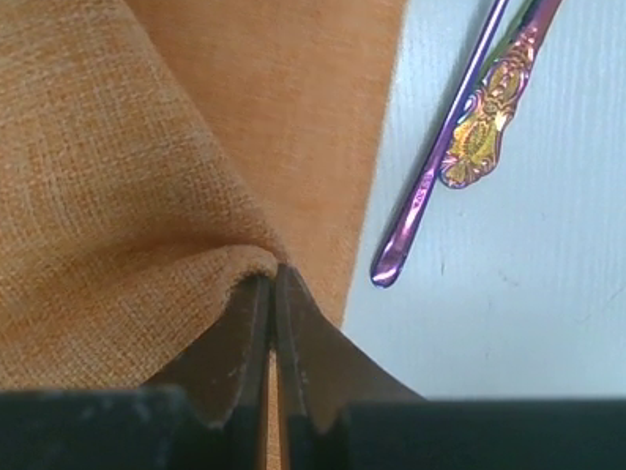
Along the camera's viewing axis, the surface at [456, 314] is 26.7 centimeters out.
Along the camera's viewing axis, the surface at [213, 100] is 21.0 centimeters out.
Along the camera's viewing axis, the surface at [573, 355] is 27.9 centimeters out.
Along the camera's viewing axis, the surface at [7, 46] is 14.9 centimeters out.
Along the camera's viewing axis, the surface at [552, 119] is 24.6 centimeters out.
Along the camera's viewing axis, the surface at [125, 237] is 15.8 centimeters out.
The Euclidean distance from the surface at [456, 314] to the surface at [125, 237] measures 15.8 centimeters.
